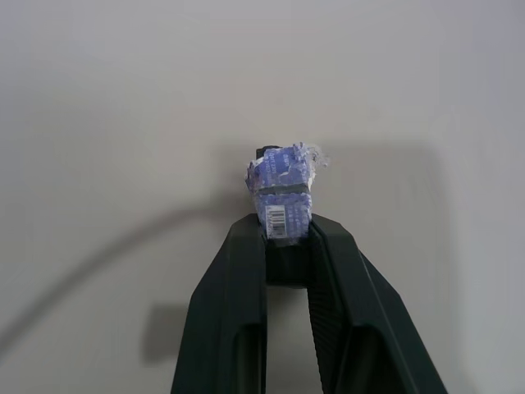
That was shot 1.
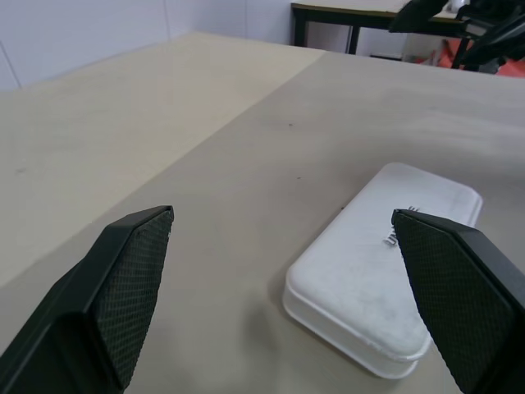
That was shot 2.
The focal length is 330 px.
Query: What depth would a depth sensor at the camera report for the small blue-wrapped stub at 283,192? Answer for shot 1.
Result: 8.8 centimetres
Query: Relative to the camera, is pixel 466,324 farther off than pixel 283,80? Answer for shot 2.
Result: nope
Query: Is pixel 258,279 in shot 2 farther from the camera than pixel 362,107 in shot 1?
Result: yep
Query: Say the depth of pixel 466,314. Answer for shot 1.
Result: 10.3 centimetres
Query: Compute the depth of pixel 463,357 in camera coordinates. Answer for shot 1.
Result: 9.8 centimetres
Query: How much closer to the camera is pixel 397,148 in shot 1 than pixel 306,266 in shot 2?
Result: 6.8 centimetres
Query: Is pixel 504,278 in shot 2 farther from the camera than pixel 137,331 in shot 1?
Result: nope
